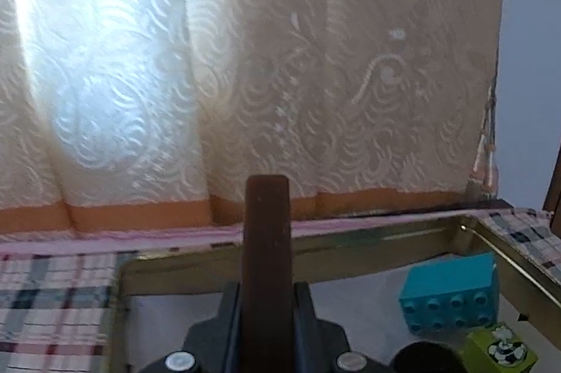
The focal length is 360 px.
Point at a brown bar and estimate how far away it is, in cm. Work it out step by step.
Location: (267, 312)
Opposite edges: (239, 322), (293, 322)
Span in the image = 293 - 239 = 54 px
Physical span: about 1.4 cm
Distance from the camera = focal length * physical span / span in the image = 360 * 1.4 / 54 = 9.3 cm
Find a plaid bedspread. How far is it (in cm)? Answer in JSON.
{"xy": [3, 301], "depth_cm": 22.6}
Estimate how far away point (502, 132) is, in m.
0.428
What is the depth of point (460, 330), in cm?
19.2
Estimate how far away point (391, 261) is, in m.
0.270
